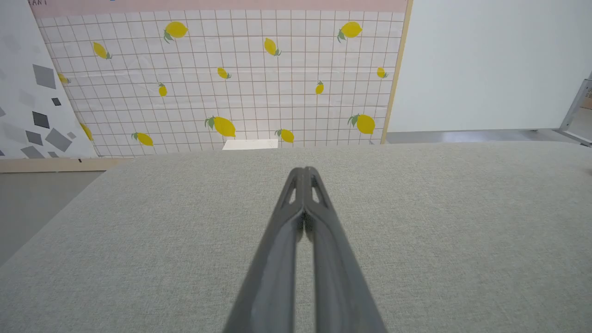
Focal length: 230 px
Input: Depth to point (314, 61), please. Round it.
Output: approx. 0.82 meters
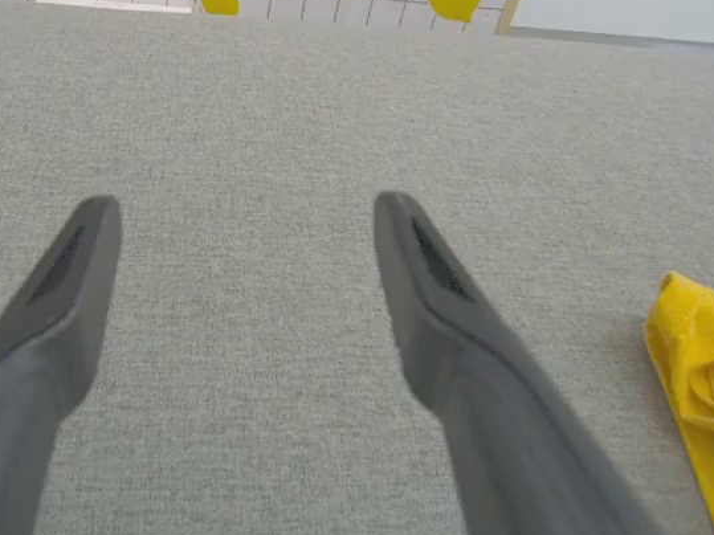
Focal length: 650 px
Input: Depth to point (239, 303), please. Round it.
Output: approx. 0.22 meters
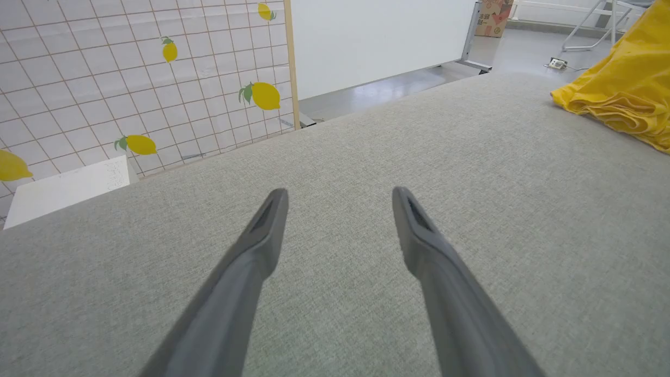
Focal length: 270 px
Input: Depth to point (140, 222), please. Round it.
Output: approx. 0.18 meters
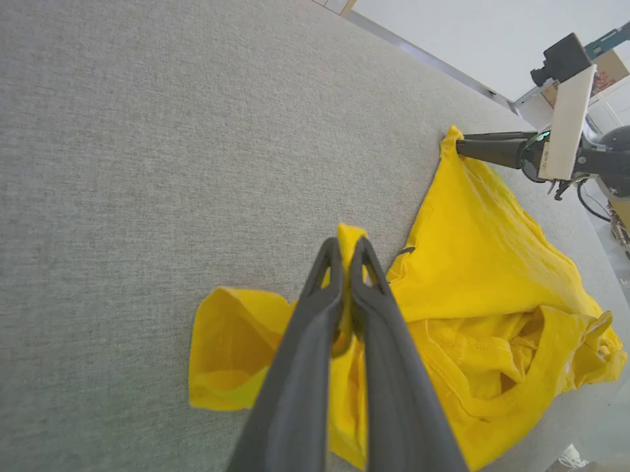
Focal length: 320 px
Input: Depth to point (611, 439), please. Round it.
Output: approx. 0.96 meters
